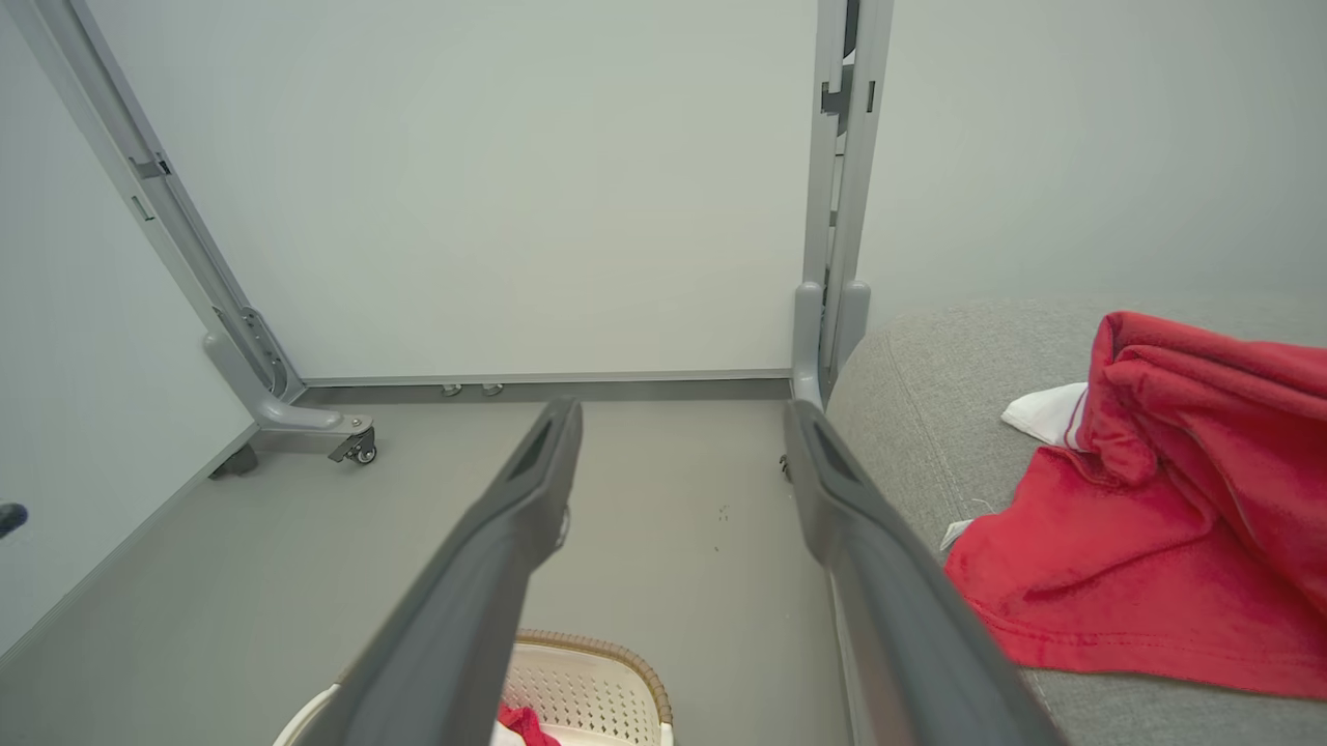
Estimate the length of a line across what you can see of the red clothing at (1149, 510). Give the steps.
Actual span ≈ 15.7 cm
Opposite edges: (1131, 670), (1172, 322)
Span in pixels = √((1172 − 1131)² + (670 − 322)²) = 350 px
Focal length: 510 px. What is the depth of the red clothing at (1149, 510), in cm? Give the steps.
Depth = focal length × actual span ÷ span in pixels = 510 × 15.7 ÷ 350 = 22.9 cm
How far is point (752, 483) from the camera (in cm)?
75.8
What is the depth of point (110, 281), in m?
0.647
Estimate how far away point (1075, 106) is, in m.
0.593
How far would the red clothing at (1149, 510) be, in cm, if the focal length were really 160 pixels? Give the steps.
Depth = focal length × actual span ÷ span in pixels = 160 × 15.7 ÷ 350 = 7.2 cm
